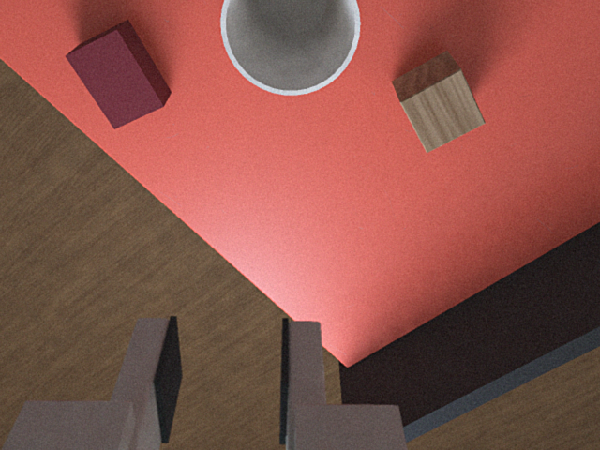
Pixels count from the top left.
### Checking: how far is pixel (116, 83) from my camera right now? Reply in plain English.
The camera is 0.431 meters from pixel (116, 83).

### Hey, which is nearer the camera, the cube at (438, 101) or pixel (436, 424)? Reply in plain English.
The cube at (438, 101) is nearer the lens.

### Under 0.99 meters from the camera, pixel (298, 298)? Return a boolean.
true

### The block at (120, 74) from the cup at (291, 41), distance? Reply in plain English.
Close to 0.128 meters.

